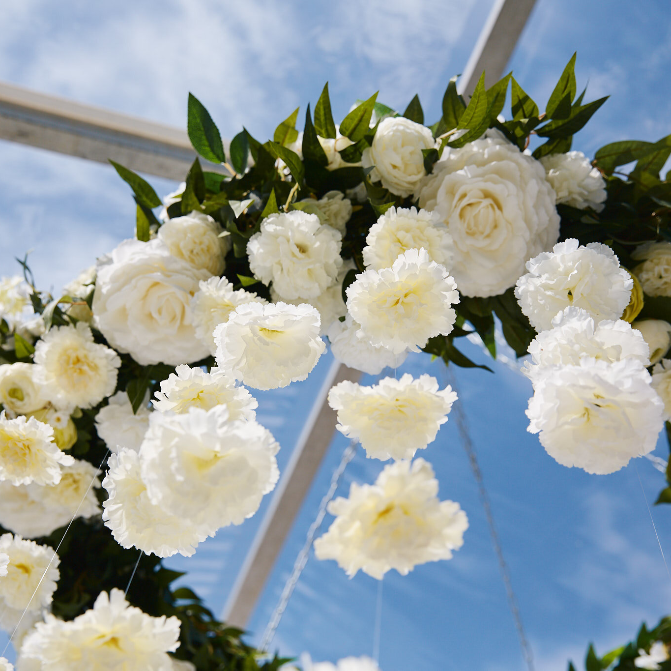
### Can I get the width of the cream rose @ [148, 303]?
10.6 centimetres

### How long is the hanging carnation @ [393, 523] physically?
8.0 centimetres

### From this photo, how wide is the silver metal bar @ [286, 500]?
5.8 centimetres

